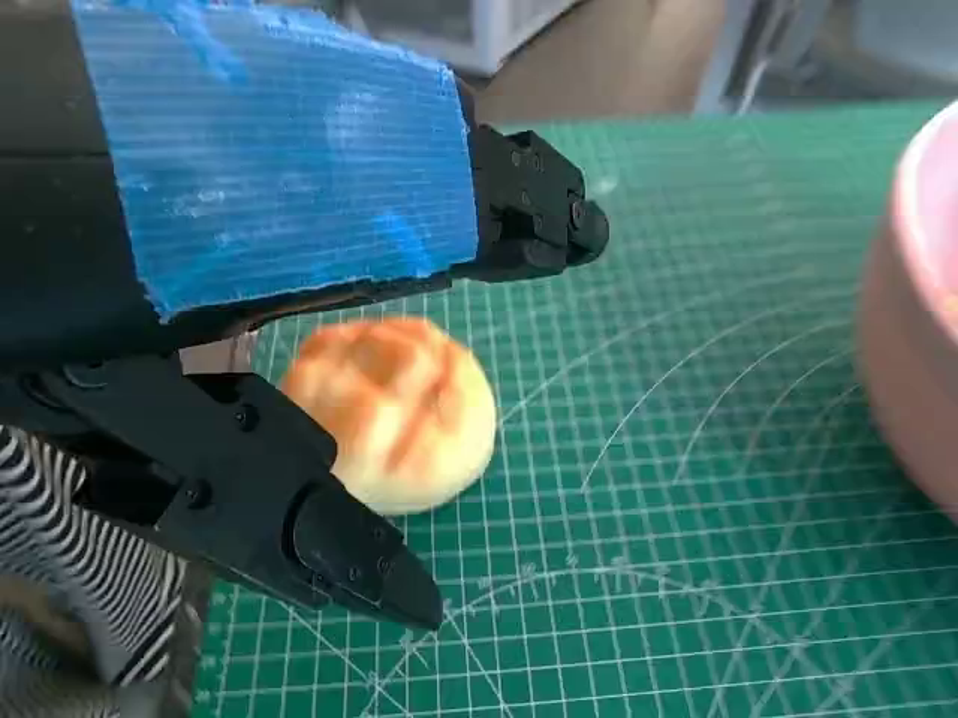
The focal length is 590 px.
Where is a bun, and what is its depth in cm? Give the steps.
Position in the image: (392, 410)
Edge pixels: (347, 321), (453, 495)
Apparent span = sqrt((453 - 347)**2 + (495 - 321)**2) = 204 px
Real span ~ 7.3 cm
Distance = focal length * real span / apparent span = 590 * 7.3 / 204 = 21.1 cm
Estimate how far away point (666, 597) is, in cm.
20.5
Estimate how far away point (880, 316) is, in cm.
18.3
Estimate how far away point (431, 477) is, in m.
0.198
